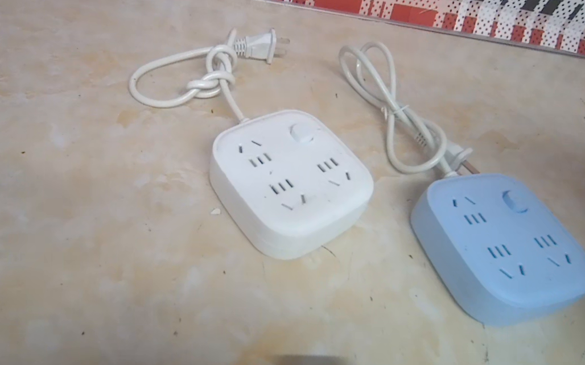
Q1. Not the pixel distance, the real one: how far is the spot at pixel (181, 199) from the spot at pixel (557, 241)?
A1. 26.1cm

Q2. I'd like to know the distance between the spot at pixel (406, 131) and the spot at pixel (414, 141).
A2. 1.4cm

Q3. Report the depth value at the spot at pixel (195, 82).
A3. 31.3cm

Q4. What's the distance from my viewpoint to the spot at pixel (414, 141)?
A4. 37.1cm

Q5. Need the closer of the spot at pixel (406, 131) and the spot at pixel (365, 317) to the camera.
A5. the spot at pixel (365, 317)

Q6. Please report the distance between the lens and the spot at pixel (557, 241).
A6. 28.6cm

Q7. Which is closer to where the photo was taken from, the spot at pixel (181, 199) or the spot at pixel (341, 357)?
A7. the spot at pixel (341, 357)

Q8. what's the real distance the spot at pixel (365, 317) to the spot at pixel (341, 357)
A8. 3.0cm

